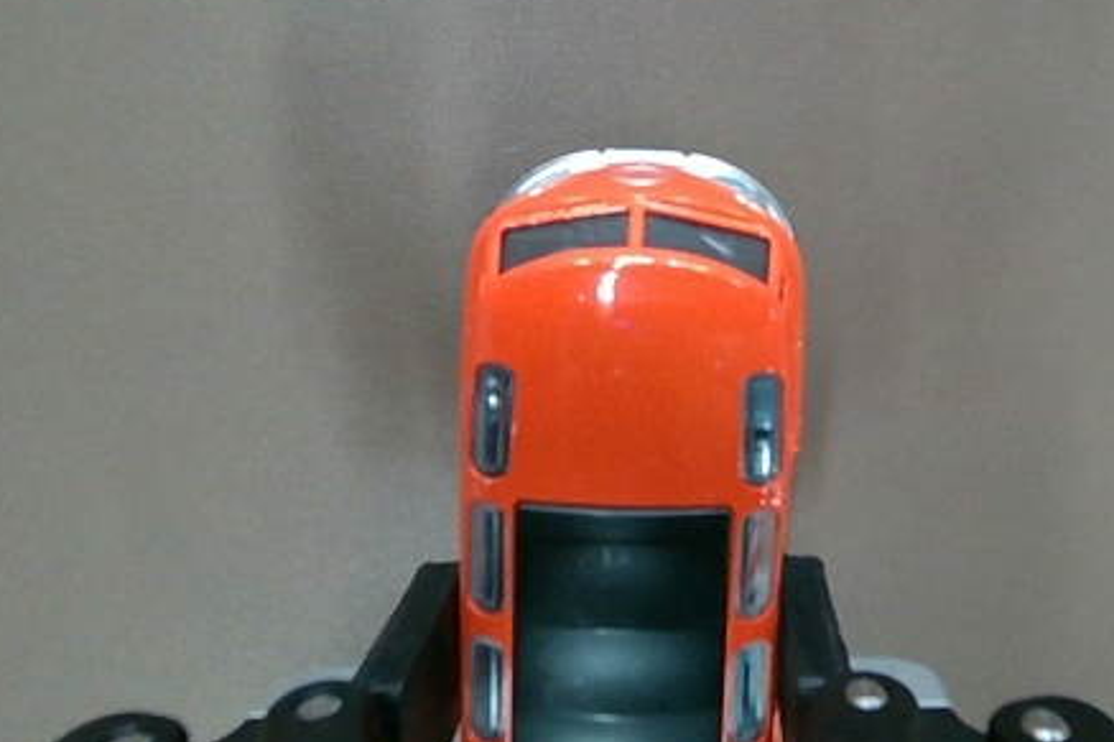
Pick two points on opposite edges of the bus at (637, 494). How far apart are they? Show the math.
Actual size ≈ 4.1 cm
Opposite edges: (462, 494), (788, 494)
Size in the image = 788 - 462 = 326 px
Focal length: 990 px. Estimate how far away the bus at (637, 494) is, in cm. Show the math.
Depth = focal length × actual size / size in the image = 990 × 4.1 / 326 = 12.5 cm
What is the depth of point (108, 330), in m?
0.167
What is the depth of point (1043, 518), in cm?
18.5
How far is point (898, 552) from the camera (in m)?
0.183
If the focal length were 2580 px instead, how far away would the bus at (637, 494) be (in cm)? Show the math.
Depth = focal length × actual size / size in the image = 2580 × 4.1 / 326 = 32.4 cm
